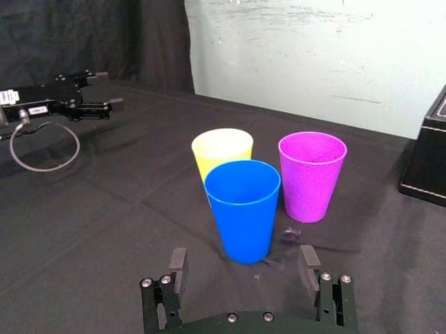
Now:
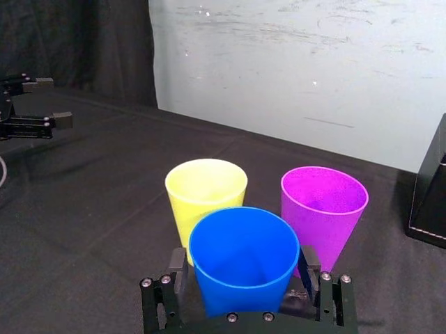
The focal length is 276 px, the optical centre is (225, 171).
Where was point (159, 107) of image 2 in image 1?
[196, 92]
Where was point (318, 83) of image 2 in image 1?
[344, 61]
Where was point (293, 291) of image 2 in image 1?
[289, 228]
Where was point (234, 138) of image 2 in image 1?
[259, 116]
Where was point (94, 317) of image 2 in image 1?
[145, 240]
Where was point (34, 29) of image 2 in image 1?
[91, 31]
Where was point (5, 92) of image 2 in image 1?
[76, 85]
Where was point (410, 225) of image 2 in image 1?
[401, 183]
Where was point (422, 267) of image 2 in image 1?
[406, 216]
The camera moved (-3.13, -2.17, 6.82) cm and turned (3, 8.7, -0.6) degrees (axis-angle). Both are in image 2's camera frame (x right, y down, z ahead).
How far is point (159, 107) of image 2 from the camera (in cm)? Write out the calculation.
Same point in image 1: (196, 92)
Lens distortion: small
With the camera's turn undone = (196, 92) rotated by (-3, -8.7, 0.6) degrees = (154, 105)
Disparity in x = 154 - 159 = -5 px, too small to triangulate
Depth ≈ 98.4 cm
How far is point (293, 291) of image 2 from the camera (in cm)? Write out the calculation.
Same point in image 1: (289, 228)
Lens distortion: small
With the camera's turn undone = (289, 228) rotated by (-3, -8.7, 0.6) degrees = (246, 242)
Disparity in y = 242 - 291 = -49 px
Pixels from centre = 242 - 171 = 71 px
Depth = (focal length × move down - pixels from centre × move ahead) / disparity = (276 × (-2.17) - 71 × 6.82) / (-49) = (-598.92 - 484.22) / (-49) = -1083.14 / (-49) = 22.1 cm
